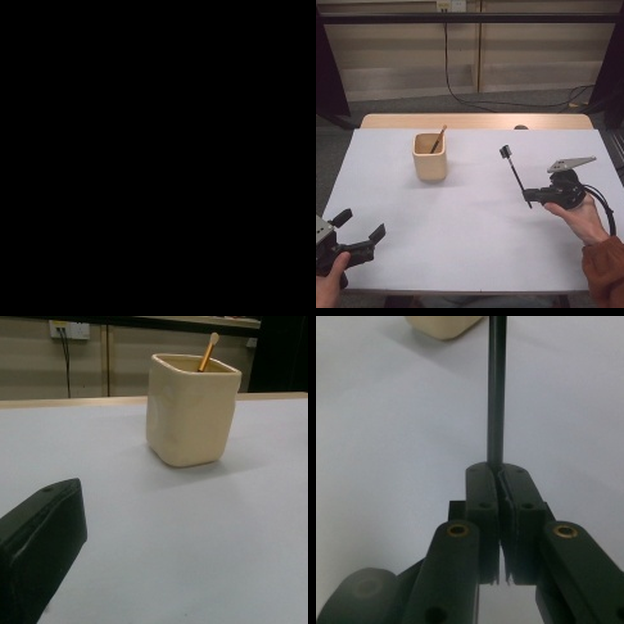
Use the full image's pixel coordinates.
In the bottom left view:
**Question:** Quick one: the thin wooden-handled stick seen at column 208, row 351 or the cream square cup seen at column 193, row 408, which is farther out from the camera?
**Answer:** thin wooden-handled stick

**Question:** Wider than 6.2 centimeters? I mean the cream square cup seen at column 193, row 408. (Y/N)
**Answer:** Y.

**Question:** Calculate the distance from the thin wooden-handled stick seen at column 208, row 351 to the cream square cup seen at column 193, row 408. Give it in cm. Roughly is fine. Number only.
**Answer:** 10

